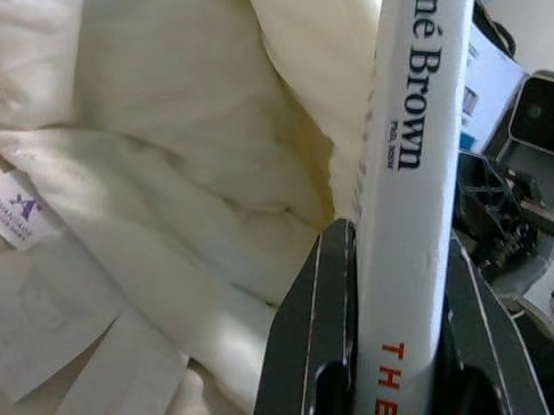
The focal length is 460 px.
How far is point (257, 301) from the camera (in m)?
0.273
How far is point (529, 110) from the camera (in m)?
0.291
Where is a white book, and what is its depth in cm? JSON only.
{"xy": [405, 189], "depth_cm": 6.6}
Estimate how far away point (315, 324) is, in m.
0.069
